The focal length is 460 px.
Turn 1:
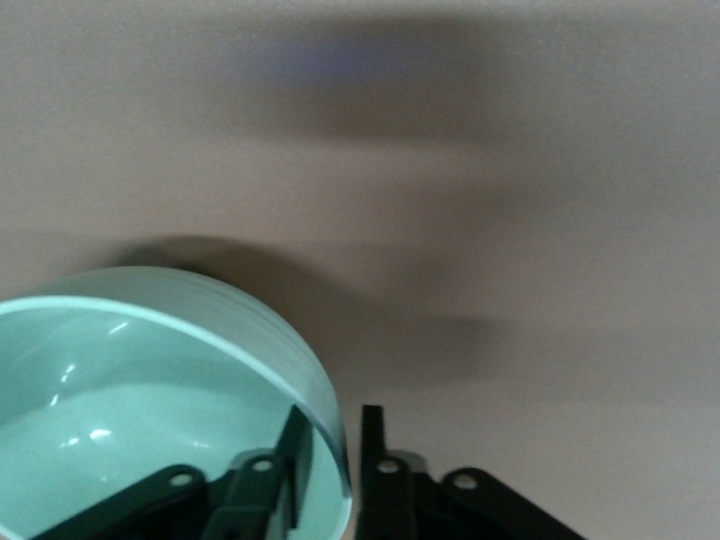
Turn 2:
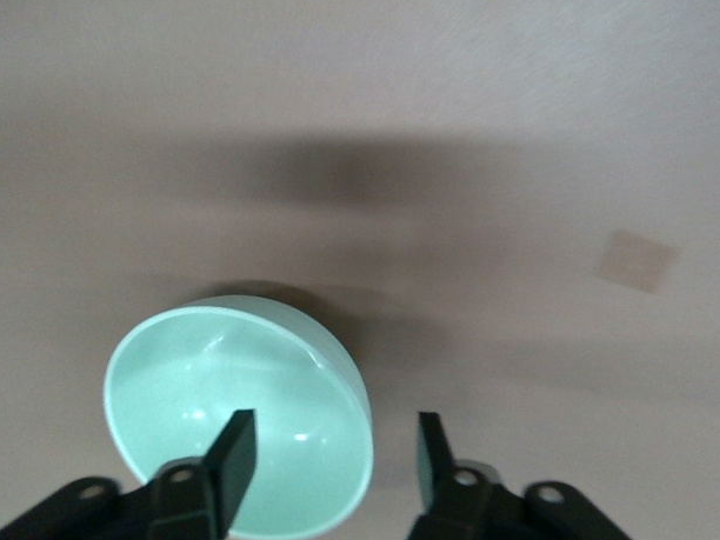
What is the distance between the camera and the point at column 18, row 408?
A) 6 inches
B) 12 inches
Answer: B
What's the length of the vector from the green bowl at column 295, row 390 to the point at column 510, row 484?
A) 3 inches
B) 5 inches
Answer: B
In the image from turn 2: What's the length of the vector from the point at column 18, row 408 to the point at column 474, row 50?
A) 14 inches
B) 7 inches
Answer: A
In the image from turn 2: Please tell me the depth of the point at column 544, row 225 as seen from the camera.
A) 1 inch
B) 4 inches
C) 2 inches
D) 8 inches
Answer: D
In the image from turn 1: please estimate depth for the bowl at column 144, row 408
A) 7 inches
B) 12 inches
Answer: A
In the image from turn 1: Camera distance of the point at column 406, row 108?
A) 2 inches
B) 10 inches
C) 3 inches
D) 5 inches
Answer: D
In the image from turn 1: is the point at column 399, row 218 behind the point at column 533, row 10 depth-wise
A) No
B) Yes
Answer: B
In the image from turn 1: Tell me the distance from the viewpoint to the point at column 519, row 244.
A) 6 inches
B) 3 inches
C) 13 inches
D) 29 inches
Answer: A
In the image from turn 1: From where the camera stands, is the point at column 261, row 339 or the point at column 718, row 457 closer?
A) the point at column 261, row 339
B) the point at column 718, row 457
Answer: A
